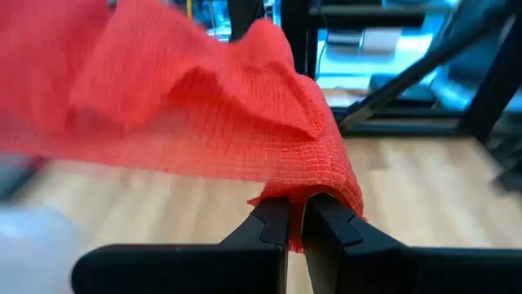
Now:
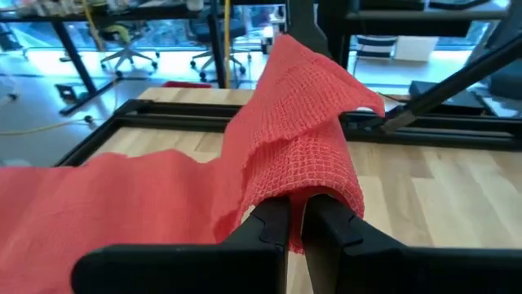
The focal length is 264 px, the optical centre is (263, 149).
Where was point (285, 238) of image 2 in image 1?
on the gripper
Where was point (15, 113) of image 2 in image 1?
out of view
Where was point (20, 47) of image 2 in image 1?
out of view
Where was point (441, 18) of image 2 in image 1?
[397, 13]
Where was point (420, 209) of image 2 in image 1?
[377, 201]
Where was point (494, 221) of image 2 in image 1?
[441, 208]
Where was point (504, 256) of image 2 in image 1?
on the gripper
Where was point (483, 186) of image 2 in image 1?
[433, 175]
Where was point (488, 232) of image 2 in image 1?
[436, 218]
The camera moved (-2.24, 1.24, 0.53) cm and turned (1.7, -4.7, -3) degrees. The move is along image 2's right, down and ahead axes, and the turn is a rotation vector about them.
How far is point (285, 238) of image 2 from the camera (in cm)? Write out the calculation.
In image 1: it moves with the camera, so can't triangulate
Depth by eye ≈ 6.3 cm
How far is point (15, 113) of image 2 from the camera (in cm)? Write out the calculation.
In image 1: out of view, so can't triangulate
Depth by eye ≈ 233.9 cm
